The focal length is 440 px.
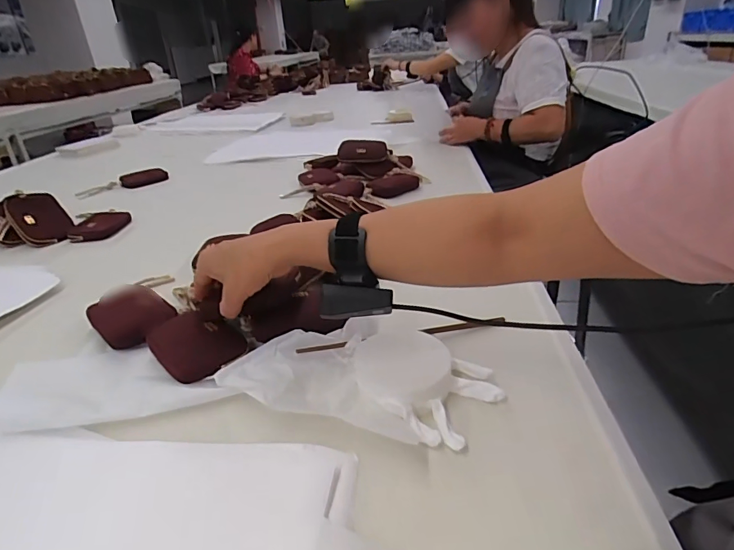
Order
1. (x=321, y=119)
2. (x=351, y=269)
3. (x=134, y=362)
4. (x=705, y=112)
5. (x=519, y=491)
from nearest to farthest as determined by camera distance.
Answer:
(x=705, y=112), (x=519, y=491), (x=351, y=269), (x=134, y=362), (x=321, y=119)

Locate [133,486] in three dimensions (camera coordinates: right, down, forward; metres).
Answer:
(-0.191, 0.173, 0.369)

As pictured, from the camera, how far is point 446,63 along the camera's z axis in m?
2.362

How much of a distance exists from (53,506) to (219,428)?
136 millimetres

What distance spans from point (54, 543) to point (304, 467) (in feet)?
0.649

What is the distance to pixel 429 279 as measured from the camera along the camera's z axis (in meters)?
0.406

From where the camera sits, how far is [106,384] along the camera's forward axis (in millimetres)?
457

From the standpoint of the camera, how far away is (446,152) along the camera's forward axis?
1271mm

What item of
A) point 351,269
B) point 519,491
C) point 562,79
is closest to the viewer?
point 519,491

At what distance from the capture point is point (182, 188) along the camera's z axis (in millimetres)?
1230

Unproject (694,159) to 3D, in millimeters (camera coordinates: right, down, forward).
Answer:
(176, -62, 236)

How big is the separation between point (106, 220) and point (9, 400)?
55.8cm

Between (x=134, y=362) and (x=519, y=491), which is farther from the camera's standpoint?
(x=134, y=362)

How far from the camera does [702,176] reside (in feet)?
0.766

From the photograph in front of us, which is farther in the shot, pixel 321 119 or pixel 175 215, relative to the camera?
pixel 321 119

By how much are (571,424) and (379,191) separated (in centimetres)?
64.6

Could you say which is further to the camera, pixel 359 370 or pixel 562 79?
pixel 562 79

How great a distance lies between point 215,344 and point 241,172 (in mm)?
890

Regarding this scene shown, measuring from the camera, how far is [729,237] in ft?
0.781

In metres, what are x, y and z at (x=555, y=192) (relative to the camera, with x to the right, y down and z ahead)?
(0.142, -0.062, 0.331)

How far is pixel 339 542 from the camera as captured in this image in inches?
12.10

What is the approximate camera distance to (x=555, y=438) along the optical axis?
1.267 feet

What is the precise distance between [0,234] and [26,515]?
0.680 m
